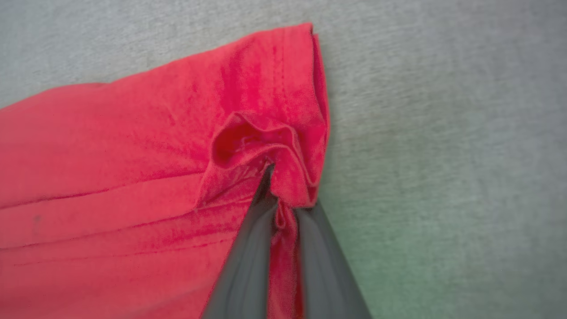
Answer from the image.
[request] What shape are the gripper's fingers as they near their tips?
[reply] Long and tapered
[request] How far from the camera would you say point (x=131, y=187) is? Round it. Write numbers in words.
[reply] eleven centimetres
[request] In terms of distance from the camera, does point (x=53, y=265) exceed point (x=526, y=111)? Return a boolean.
[reply] true
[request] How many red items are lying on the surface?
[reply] One
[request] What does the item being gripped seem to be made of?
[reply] Fabric
